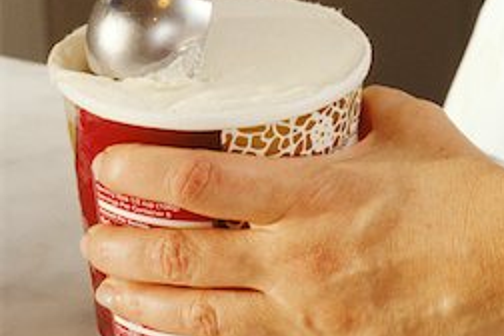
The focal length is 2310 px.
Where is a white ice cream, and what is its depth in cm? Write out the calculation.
Pixel: (233, 71)
Edge pixels: (65, 95), (369, 47)
Apparent size = √((369 − 65)² + (95 − 47)²) = 308 px
Actual size ≈ 10.1 cm
Depth = focal length × actual size / apparent size = 2310 × 10.1 / 308 = 75.8 cm
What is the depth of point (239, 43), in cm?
78.6
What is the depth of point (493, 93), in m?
1.031
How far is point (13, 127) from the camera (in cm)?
94.2
